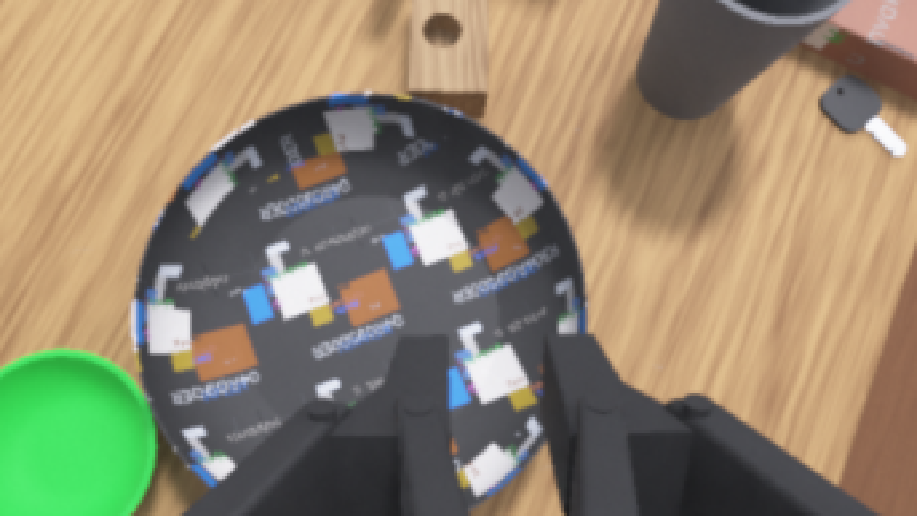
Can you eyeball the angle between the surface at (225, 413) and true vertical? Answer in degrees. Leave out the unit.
52
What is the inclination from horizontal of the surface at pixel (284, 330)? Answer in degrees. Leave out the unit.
0
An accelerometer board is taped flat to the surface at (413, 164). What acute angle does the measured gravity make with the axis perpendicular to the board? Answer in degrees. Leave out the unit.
38
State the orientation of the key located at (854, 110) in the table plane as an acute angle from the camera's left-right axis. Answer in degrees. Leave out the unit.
50
